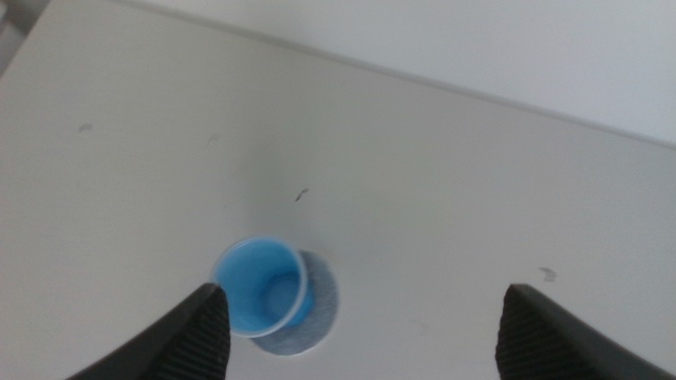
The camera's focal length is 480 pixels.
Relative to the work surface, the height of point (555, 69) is 18 millimeters.
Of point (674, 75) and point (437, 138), point (674, 75) is higher.
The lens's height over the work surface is 395 millimeters.
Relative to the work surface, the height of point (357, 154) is 0 millimeters.
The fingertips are 274 millimeters off the work surface.
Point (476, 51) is 21 millimeters above the work surface.
